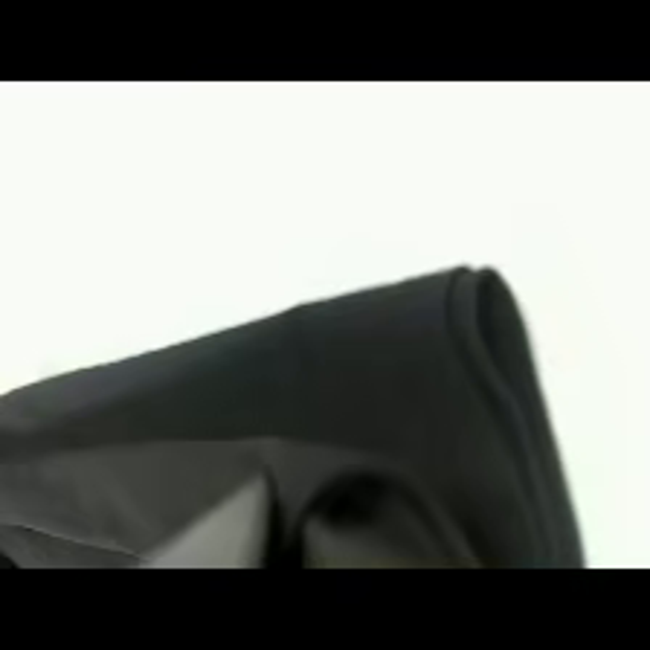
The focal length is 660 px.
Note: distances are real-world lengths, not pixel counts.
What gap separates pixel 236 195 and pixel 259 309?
40 millimetres

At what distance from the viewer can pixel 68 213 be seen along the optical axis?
1.002ft

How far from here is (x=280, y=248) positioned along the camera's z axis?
0.218 meters

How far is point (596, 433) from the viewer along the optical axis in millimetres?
160

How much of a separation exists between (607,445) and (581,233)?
2.00 inches

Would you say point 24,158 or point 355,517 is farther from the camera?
point 24,158

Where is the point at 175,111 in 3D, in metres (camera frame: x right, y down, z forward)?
(-0.037, -0.087, 0.231)

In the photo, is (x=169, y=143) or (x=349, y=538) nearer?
(x=349, y=538)

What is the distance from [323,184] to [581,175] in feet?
0.244

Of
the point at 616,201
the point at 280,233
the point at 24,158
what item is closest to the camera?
the point at 616,201

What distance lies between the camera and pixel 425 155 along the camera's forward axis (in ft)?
0.558

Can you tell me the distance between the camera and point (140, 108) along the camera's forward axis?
0.244 meters

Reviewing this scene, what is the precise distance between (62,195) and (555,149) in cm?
22.6

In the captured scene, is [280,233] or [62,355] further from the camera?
[62,355]

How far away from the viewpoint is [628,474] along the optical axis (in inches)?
6.23

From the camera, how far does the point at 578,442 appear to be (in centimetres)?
16.4

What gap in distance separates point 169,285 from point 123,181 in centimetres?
4.5

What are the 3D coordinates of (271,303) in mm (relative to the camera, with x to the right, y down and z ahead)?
(-4, -20, 230)

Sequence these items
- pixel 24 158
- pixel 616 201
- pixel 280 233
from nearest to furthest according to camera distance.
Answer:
pixel 616 201
pixel 280 233
pixel 24 158

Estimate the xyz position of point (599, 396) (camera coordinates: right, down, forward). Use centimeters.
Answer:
(7.5, 0.8, 15.7)

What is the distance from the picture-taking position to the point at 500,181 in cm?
15.8

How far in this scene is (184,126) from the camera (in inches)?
9.08

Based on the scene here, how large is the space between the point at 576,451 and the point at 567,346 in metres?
0.027
